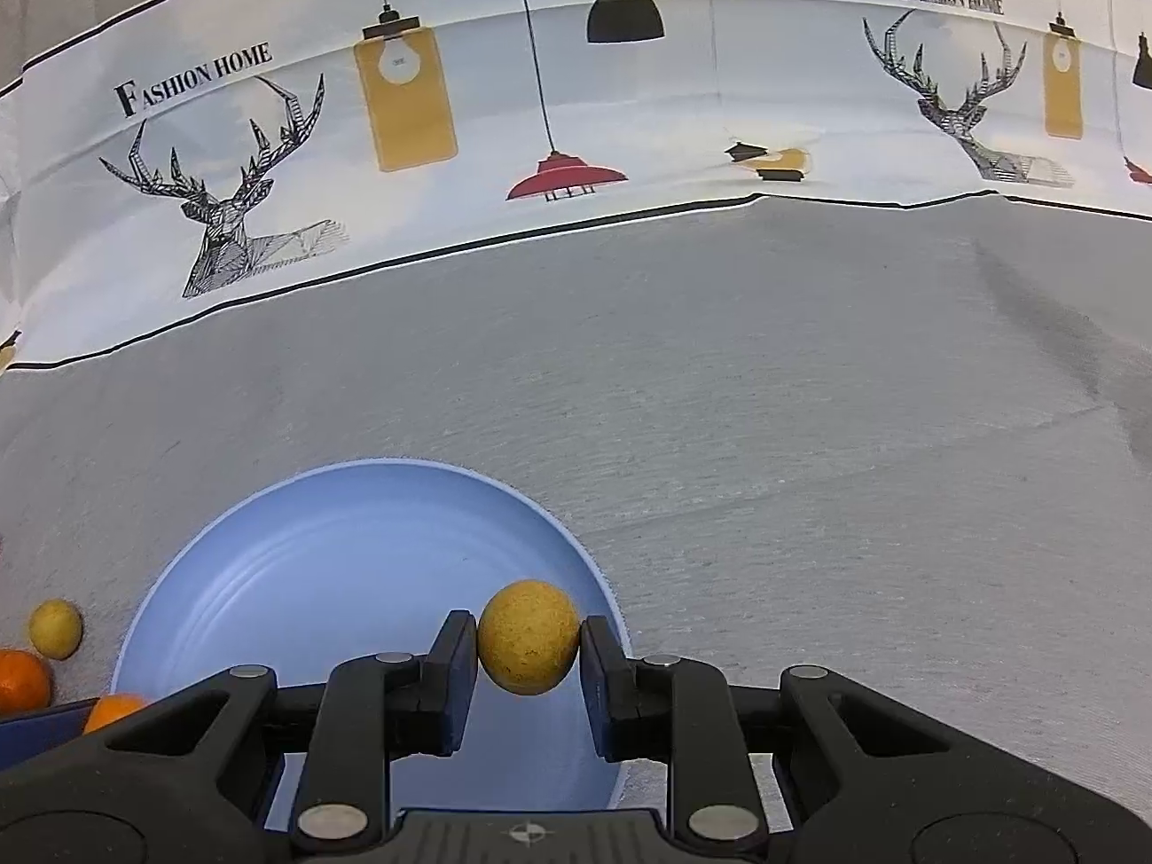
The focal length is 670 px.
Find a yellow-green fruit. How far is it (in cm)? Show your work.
Position in the image: (528, 630)
Endpoints: (528, 580), (528, 695)
Apparent size = 695 - 580 = 115 px
Real size ≈ 2.5 cm
Depth = focal length · real size / apparent size = 670 · 2.5 / 115 = 14.6 cm
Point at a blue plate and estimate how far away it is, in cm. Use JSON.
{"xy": [340, 561], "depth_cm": 26.7}
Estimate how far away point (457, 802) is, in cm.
20.6
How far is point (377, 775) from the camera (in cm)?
6.7
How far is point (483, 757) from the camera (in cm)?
21.5
